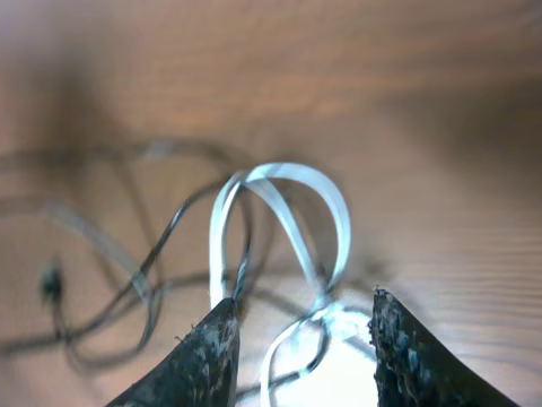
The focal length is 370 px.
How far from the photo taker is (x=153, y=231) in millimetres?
321

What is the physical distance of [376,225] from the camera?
24.4 centimetres

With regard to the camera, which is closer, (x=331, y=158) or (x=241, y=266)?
(x=331, y=158)

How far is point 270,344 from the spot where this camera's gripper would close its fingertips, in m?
0.185

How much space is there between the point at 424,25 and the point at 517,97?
80mm

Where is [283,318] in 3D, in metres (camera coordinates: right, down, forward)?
(0.010, 0.083, 0.265)

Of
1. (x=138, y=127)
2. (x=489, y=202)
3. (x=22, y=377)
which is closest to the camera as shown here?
(x=489, y=202)

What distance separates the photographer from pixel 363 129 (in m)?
0.255

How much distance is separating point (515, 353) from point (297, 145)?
19.3cm

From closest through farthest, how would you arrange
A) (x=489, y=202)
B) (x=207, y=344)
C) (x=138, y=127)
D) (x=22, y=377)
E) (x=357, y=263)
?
1. (x=207, y=344)
2. (x=489, y=202)
3. (x=357, y=263)
4. (x=138, y=127)
5. (x=22, y=377)

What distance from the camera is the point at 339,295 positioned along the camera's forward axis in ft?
0.819

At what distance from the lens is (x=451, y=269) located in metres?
0.222

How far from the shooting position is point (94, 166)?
35.7 cm

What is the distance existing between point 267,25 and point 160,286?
0.759ft

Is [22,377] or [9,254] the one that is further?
[9,254]

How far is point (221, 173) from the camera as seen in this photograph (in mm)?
299

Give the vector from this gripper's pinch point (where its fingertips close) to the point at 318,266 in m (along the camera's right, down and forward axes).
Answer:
(0.028, 0.010, 0.163)

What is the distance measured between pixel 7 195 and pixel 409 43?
42.1cm

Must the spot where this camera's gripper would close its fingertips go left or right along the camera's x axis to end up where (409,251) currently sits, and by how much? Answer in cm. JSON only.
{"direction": "right", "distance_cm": 8.4}

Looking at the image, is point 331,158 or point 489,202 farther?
point 331,158

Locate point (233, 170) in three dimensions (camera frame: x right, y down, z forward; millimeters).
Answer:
(-29, -26, 295)

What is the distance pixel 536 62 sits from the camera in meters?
0.214

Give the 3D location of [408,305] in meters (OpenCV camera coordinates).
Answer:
(0.089, 0.066, 0.231)

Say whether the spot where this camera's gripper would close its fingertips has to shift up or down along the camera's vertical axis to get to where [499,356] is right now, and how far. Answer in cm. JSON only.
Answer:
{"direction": "down", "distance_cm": 5.6}

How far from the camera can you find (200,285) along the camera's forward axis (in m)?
0.296

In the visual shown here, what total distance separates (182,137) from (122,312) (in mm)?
160

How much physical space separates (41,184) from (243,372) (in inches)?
11.01
